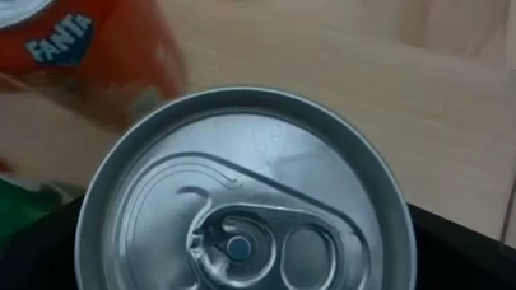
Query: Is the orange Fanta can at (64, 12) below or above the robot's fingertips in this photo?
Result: above
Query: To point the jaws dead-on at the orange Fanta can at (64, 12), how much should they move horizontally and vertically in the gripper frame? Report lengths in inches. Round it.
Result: 2 in to the left, then 2 in up
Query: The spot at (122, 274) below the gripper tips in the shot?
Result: yes
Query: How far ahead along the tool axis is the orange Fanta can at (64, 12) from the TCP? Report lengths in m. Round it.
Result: 0.04 m
